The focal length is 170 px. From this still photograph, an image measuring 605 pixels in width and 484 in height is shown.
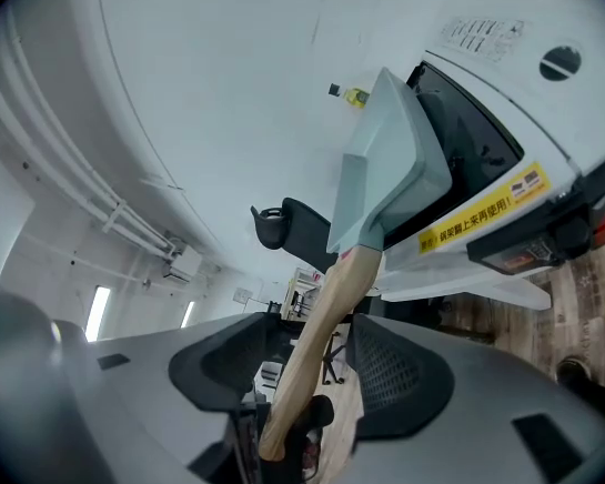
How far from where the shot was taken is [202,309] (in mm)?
4778

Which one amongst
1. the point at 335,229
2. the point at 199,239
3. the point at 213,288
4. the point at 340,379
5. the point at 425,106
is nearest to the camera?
the point at 425,106

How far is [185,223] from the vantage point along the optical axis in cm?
236.6

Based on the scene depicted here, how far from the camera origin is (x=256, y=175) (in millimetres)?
991

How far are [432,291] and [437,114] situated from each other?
0.178 metres

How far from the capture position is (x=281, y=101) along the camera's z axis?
1.750 ft

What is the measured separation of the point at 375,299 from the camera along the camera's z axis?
1.570ft

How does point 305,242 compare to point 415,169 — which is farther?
point 305,242

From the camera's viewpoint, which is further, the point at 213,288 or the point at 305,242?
the point at 213,288

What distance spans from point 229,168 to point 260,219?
56.2 centimetres

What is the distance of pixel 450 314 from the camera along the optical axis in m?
0.652

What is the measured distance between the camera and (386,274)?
0.456 ft

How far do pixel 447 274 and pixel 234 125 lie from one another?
36.94 inches

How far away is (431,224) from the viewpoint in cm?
9.2

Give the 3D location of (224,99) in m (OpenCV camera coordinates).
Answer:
(-0.350, -0.620, 0.558)

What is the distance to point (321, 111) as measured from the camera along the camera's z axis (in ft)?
1.756

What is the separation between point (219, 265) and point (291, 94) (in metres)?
5.686

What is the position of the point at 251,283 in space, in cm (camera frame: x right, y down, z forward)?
(-168.1, 137.9, 537.2)

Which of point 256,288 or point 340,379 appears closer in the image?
point 340,379

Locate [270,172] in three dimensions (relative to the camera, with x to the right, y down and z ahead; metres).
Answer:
(-0.193, -0.409, 0.935)

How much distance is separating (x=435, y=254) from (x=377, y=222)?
0.047 m

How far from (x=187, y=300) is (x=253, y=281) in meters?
2.098

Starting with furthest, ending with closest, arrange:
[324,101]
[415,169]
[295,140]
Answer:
[295,140], [324,101], [415,169]
